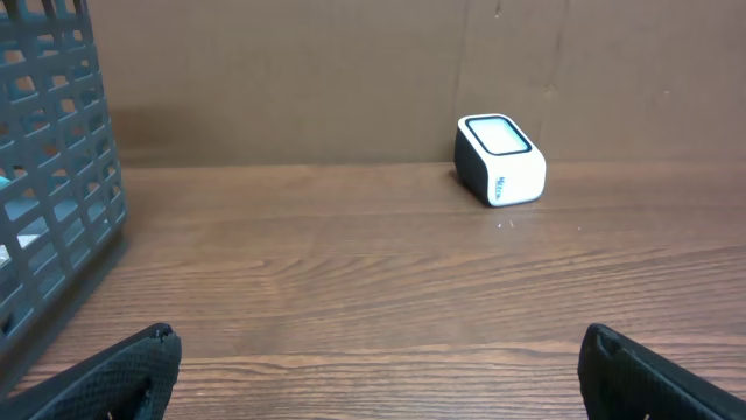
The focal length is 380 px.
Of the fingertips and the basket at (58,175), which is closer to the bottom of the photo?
The fingertips.

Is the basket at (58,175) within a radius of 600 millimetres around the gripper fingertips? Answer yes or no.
Yes.

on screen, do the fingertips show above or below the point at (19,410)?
Above.

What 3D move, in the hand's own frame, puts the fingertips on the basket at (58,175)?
Left by 246 millimetres, down by 32 millimetres, forward by 203 millimetres.

